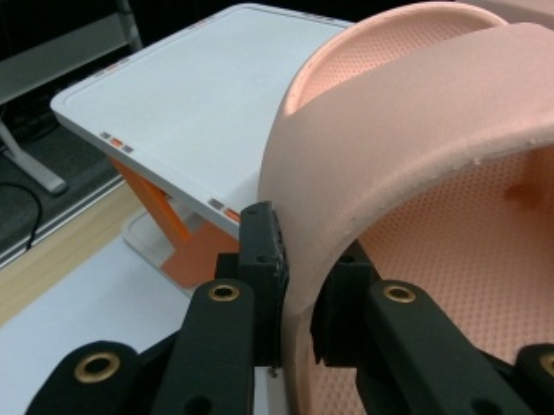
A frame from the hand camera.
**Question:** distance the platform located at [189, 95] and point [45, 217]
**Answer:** The segment joining the platform located at [189, 95] and point [45, 217] has a length of 137.0 centimeters.

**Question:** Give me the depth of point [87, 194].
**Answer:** Judging by eye, point [87, 194] is 145.3 centimeters from the camera.

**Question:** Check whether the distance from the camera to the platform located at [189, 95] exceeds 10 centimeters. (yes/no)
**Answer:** Yes.

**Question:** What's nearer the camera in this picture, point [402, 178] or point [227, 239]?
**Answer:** From the camera's viewpoint, the closer of point [402, 178] and point [227, 239] is point [402, 178].

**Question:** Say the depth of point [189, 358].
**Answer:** Relative to the camera, point [189, 358] sits at a depth of 5.4 centimeters.

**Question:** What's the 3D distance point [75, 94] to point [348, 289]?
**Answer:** Point [348, 289] lies at a distance from point [75, 94] of about 30.1 centimeters.

